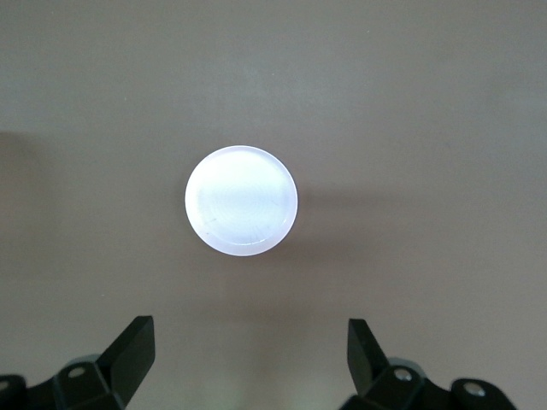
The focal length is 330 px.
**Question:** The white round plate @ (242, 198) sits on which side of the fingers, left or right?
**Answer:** Confirmed: left.

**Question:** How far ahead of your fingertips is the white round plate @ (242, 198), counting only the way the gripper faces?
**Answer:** Close to 40.1 cm.

